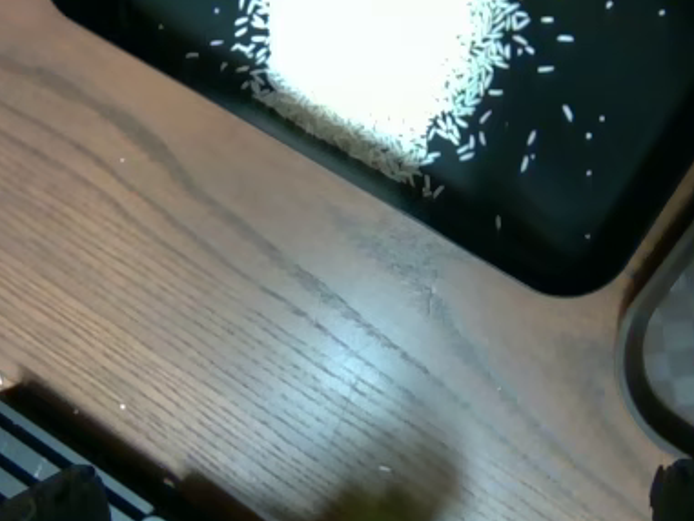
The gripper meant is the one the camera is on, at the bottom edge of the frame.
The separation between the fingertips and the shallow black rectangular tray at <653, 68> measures 22.4 centimetres.
